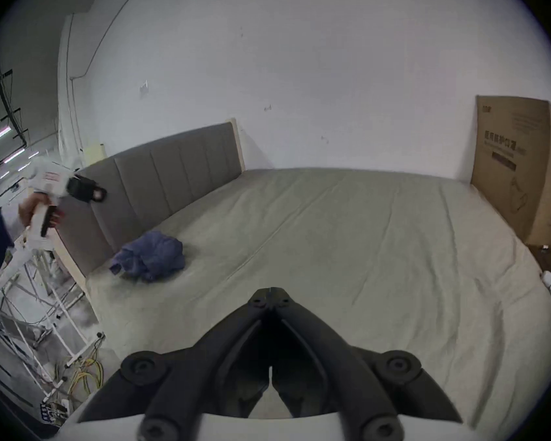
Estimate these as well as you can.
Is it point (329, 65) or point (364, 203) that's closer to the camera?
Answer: Point (364, 203).
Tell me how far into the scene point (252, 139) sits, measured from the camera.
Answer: ~116.4 cm.
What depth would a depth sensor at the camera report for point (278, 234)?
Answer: ~53.5 cm.
